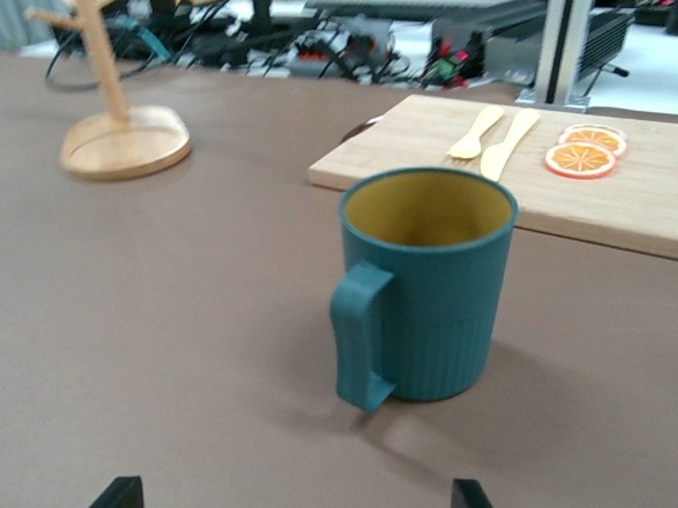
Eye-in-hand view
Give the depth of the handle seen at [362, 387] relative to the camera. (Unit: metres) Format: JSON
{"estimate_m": 0.247}
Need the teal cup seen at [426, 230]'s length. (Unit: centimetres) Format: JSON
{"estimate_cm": 12.1}
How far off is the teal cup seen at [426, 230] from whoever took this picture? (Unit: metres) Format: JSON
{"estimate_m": 0.293}
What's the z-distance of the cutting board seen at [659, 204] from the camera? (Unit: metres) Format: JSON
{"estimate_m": 0.394}
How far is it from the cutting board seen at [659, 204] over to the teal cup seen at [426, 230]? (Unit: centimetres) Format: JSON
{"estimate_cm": 22.3}
